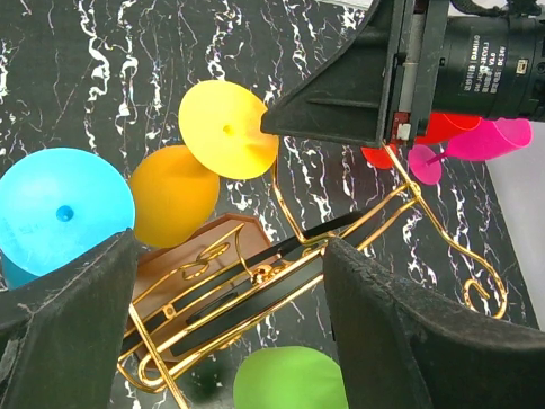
Q: How far back from the lens is the point at column 195, row 335? (Unit: centimetres) A rough figure will do. Reply in plain English.
A: That's 26 cm.
Q: Depth check: is the point at column 418, row 220 in front of the point at column 114, row 136 from the camera's point of view?
A: No
Q: Which is further off, the point at column 259, row 356 or the point at column 462, row 263? Reply in plain English.
A: The point at column 462, row 263 is deeper.
Q: I'd like to know the distance between the point at column 259, row 356 and the point at column 195, row 335. (Unit: centimetres) A rough figure will do. Reply in plain English.
A: That's roughly 16 cm.
Q: Distance of the point at column 525, row 162 from the lens? (Unit: centimetres) A rough figure will do. Reply in plain English.
A: The point at column 525, row 162 sits about 84 cm away.
